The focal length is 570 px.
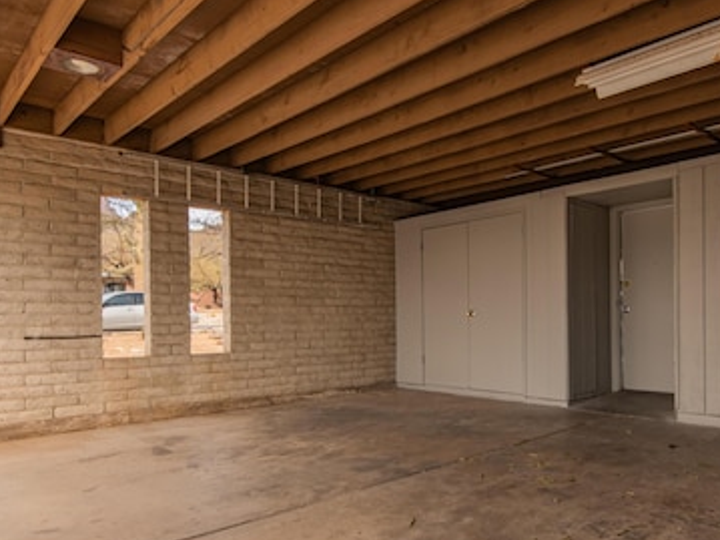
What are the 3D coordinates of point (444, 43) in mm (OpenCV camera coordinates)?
(551, -1402, 3671)

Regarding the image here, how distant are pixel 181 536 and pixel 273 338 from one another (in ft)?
14.0

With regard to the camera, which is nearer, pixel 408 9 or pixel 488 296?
pixel 408 9

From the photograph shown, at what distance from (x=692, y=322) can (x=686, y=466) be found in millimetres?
1991

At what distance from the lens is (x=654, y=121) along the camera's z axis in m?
4.92

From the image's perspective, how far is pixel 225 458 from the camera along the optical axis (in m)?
4.40

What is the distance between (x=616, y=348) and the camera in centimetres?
686

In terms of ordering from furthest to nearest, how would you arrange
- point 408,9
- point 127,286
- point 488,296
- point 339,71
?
point 127,286, point 488,296, point 339,71, point 408,9

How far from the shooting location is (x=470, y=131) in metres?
5.64

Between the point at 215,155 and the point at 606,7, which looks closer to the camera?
the point at 606,7

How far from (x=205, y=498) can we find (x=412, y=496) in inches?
48.5

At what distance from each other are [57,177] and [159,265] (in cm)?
118

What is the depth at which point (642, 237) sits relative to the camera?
6.76m

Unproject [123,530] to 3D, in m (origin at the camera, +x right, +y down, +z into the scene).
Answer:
(-1.19, 1.34, 3.01)

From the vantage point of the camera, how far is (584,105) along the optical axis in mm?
4659

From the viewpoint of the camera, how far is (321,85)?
15.2ft

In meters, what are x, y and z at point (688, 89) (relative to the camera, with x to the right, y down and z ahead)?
(2.54, -1.39, 4.21)

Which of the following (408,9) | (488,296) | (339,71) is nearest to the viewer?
(408,9)

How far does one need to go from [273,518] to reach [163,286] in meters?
3.81

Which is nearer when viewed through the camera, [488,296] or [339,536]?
[339,536]

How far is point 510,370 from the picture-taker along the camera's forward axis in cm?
678

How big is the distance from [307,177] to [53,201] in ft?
9.23

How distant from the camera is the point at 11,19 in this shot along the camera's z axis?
4.27 m
